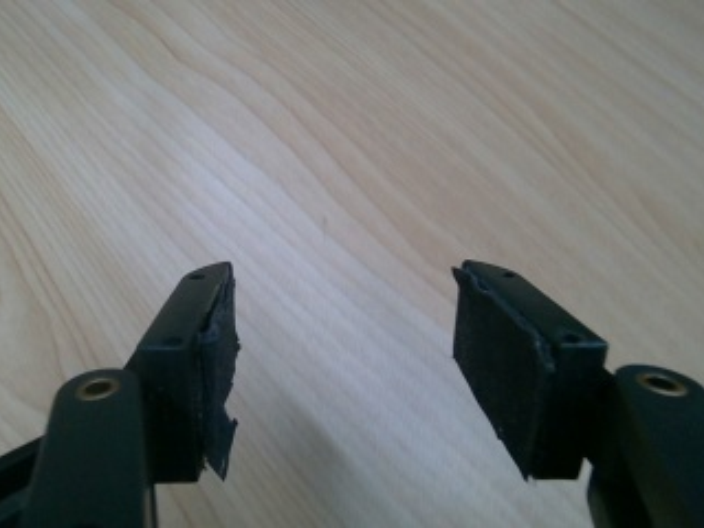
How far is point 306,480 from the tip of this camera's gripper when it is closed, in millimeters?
60

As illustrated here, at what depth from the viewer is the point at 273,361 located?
0.482ft

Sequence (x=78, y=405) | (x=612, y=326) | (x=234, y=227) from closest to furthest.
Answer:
(x=78, y=405)
(x=234, y=227)
(x=612, y=326)

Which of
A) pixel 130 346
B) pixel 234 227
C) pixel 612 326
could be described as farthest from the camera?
pixel 612 326

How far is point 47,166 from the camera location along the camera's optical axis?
15.4cm

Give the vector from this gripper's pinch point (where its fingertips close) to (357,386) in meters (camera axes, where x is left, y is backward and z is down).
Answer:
(-0.004, -0.039, 0.032)

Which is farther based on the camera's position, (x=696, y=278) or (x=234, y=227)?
(x=696, y=278)

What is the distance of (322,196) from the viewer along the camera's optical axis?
0.598 ft

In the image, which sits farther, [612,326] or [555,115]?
[555,115]

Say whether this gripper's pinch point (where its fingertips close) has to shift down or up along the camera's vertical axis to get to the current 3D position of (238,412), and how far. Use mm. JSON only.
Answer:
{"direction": "down", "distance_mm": 37}

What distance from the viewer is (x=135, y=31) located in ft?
0.643

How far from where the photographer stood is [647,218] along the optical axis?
22.9 cm

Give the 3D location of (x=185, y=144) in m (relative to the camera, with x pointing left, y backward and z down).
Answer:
(0.063, -0.175, -0.045)

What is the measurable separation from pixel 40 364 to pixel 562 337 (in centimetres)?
13.0

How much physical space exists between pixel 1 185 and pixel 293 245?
0.099 meters

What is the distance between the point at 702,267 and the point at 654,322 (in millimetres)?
46

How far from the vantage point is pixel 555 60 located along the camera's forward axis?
10.75 inches

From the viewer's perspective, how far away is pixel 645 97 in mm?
278

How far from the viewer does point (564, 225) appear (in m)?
0.212

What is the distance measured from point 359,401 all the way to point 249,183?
0.286 feet

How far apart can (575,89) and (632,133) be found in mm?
36

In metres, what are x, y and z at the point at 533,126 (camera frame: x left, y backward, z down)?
(-0.087, -0.240, -0.066)

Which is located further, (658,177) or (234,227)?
(658,177)

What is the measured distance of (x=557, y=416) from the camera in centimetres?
7.4

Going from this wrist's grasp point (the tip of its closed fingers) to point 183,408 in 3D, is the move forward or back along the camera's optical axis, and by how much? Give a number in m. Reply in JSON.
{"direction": "back", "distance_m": 0.045}

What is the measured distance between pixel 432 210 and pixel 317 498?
0.115 m

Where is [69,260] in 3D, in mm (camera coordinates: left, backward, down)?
(89, -141, -1)
